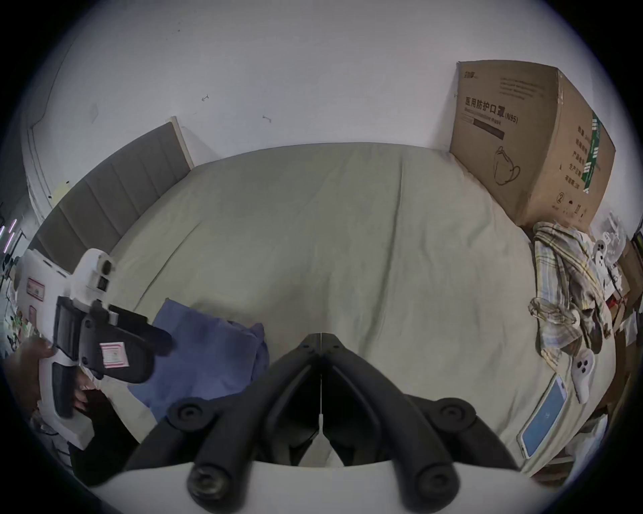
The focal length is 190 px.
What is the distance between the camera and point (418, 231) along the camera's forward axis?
349 mm

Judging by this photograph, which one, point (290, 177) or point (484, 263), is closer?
point (484, 263)

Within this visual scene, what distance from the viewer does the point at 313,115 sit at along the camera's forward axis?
0.734 m

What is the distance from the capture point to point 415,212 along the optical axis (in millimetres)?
390

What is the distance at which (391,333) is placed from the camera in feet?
0.746

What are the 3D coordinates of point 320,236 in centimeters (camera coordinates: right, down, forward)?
(-0.1, -4.1, 36.4)

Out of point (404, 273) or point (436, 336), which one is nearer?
point (436, 336)

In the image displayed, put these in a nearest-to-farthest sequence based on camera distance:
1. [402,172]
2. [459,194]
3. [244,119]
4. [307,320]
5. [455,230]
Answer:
[307,320], [455,230], [459,194], [402,172], [244,119]

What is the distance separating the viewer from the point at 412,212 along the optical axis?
1.278ft

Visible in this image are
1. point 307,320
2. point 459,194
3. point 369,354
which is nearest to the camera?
point 369,354

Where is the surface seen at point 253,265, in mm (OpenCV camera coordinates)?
(-124, 15, 330)

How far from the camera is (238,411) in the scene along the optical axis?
0.044m

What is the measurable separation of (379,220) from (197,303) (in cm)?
38.9

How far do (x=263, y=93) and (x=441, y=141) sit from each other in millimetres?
898

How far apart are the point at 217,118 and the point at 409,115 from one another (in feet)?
3.207

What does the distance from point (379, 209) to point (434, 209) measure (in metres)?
0.140

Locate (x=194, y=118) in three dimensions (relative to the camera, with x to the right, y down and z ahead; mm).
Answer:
(-729, -795, 732)

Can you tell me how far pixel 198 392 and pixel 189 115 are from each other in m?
1.284

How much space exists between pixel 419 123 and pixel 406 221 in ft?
2.279

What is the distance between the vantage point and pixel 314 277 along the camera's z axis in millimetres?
300

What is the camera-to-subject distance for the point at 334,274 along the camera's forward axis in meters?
0.301

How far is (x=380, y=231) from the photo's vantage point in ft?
1.173

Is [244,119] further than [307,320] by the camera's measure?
Yes
